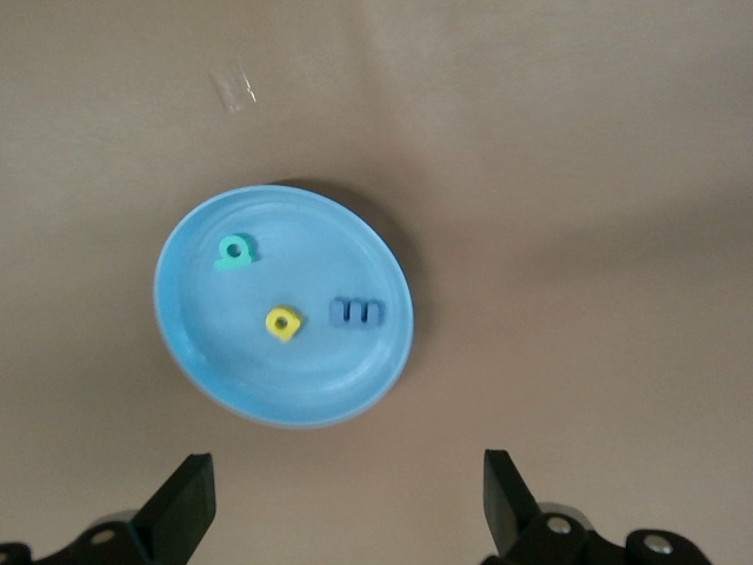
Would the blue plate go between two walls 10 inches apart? yes
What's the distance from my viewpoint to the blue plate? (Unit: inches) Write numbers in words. fourteen inches
